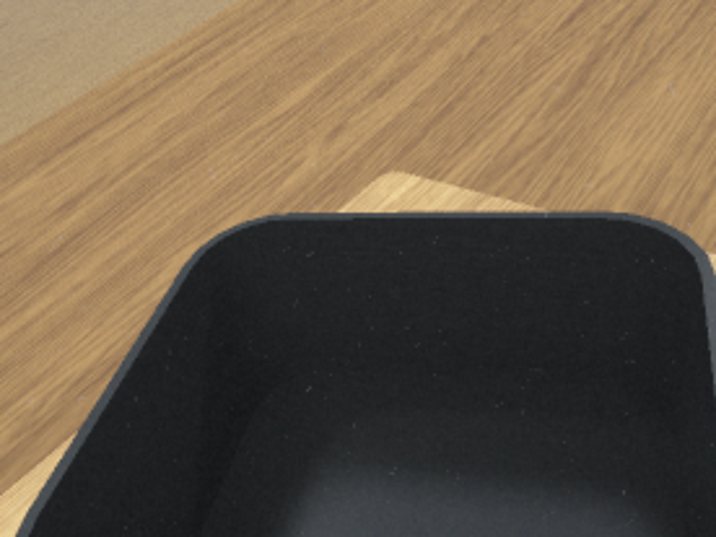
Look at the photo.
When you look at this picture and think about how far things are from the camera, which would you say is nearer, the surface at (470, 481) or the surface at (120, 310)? The surface at (470, 481)
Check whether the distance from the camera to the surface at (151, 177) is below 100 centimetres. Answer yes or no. Yes
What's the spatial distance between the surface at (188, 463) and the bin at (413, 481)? 8.8 centimetres
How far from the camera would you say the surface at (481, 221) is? 28.7 centimetres
